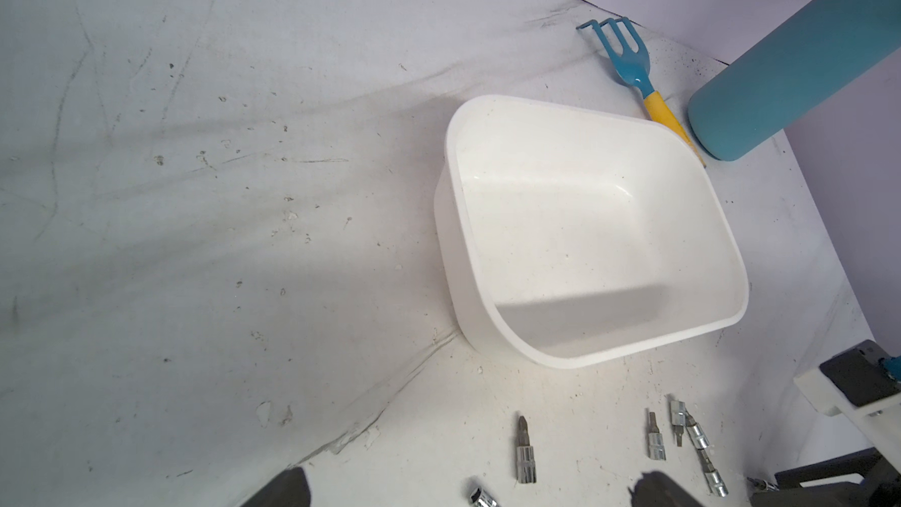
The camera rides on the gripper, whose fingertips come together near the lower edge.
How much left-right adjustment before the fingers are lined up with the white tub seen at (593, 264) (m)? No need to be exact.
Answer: right 0.10 m
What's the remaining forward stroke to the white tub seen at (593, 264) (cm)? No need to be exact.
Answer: roughly 21 cm
